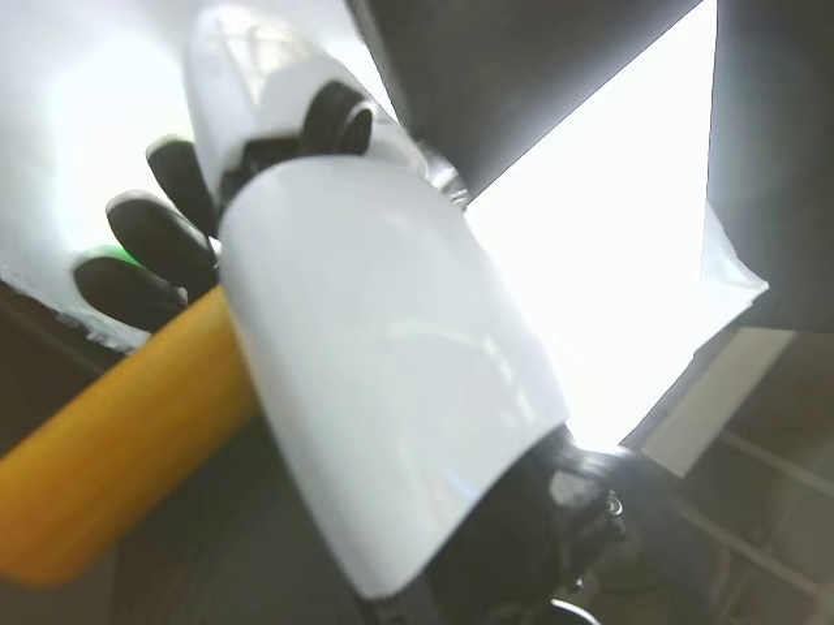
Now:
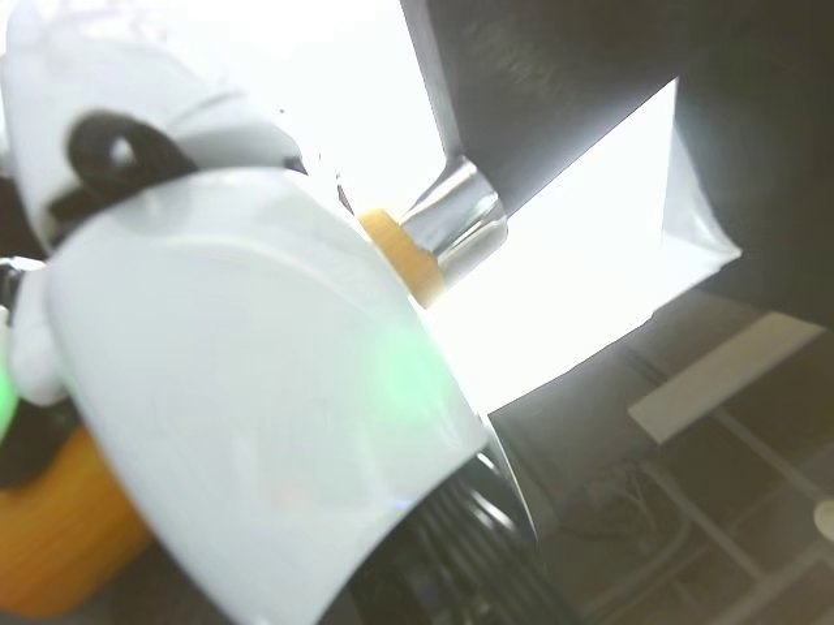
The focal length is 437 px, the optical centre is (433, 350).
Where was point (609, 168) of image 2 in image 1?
[661, 232]
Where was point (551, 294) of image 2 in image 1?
[618, 358]
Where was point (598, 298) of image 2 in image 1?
[656, 352]
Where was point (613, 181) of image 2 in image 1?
[664, 243]
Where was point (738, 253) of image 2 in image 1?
[765, 285]
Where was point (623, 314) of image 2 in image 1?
[675, 362]
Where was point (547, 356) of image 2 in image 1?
[615, 418]
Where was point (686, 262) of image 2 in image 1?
[722, 302]
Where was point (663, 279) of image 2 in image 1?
[705, 322]
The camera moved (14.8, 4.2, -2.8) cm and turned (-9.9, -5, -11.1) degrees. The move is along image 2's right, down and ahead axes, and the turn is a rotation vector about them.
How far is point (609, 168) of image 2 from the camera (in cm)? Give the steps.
Match in image 1: (661, 232)
Lens distortion: small
Corrected for the turn = (661, 232) rotated by (9.9, 5, 11.1) degrees = (756, 194)
Parallax in x = 756 - 609 = 147 px
Pixels from centre = 756 - 433 = 323 px
Depth = (focal length · move right - pixels from centre · move ahead) / parallax = (437 · 14.8 - 323 · (-2.8)) / 147 = (6467.6 - (-904.4)) / 147 = 7372 / 147 = 50.1 cm
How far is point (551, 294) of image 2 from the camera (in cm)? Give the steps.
Match in image 1: (618, 358)
Lens distortion: small
Corrected for the turn = (618, 358) rotated by (9.9, 5, 11.1) degrees = (668, 322)
Parallax in x = 668 - 551 = 117 px
Pixels from centre = 668 - 433 = 235 px
Depth = (focal length · move right - pixels from centre · move ahead) / parallax = (437 · 14.8 - 235 · (-2.8)) / 117 = (6467.6 - (-658)) / 117 = 7125.6 / 117 = 60.9 cm
